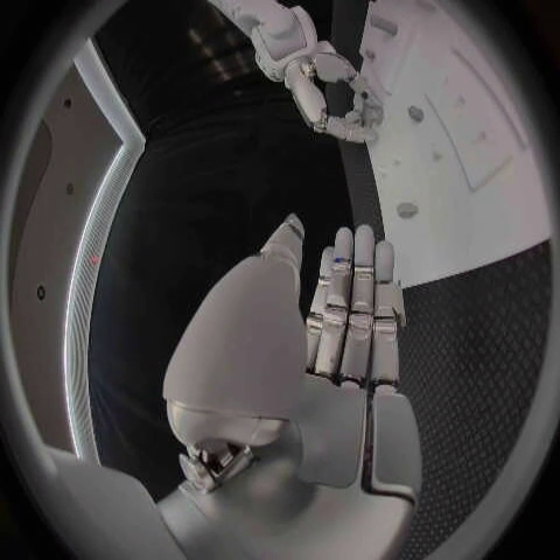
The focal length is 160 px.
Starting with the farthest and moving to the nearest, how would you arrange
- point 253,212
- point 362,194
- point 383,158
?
point 253,212
point 362,194
point 383,158

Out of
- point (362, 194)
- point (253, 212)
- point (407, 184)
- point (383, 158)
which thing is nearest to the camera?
point (407, 184)

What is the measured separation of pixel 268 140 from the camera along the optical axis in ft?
2.849

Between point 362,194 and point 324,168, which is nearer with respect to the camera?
point 362,194

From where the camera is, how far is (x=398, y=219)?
201 millimetres

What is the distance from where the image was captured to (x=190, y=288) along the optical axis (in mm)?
724

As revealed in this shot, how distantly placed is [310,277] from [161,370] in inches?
32.87

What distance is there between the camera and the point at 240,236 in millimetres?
748

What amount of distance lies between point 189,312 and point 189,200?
0.564 meters

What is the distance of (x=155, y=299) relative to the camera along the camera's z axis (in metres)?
0.734

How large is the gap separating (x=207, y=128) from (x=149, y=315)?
3.912ft

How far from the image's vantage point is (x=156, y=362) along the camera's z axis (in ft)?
2.137

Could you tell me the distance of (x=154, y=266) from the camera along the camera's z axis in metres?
0.780

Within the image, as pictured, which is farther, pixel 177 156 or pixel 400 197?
pixel 177 156

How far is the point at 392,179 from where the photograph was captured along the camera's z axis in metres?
0.199

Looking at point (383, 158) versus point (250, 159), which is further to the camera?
point (250, 159)

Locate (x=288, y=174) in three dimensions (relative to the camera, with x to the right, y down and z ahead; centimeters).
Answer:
(3.5, -46.2, 79.2)

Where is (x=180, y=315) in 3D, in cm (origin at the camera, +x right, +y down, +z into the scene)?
(-51.4, 14.0, 69.8)

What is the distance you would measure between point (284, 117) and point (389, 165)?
3.506 ft

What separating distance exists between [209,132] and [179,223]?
678 millimetres

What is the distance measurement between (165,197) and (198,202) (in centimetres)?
35.1

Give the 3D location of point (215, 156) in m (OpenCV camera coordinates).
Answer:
(-0.455, -0.673, 0.901)

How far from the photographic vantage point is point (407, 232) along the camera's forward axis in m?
0.180
